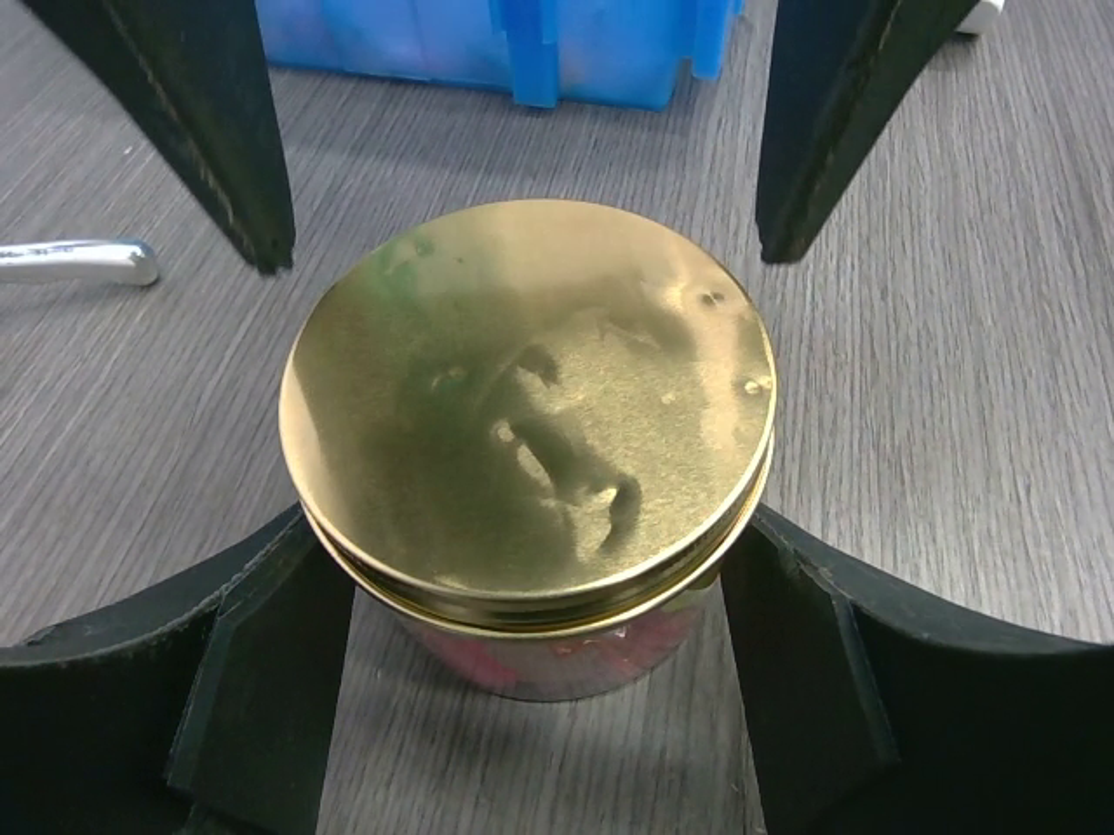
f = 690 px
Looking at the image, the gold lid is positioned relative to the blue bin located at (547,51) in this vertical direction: down.
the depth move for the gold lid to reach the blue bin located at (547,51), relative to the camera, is farther
